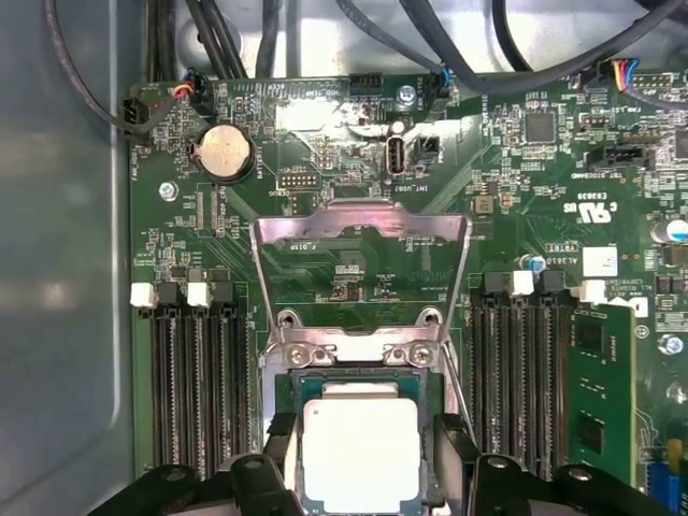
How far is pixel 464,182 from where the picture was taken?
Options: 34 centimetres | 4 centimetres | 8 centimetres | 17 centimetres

17 centimetres

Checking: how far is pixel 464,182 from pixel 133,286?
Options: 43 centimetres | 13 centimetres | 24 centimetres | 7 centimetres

13 centimetres

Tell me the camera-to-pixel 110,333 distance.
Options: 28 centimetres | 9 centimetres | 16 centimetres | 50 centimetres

16 centimetres

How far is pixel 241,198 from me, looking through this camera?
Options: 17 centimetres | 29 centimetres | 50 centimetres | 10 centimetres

17 centimetres

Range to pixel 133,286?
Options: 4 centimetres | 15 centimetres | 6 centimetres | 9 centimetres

15 centimetres

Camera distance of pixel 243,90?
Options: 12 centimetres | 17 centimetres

17 centimetres

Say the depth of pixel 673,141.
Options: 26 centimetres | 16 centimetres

16 centimetres

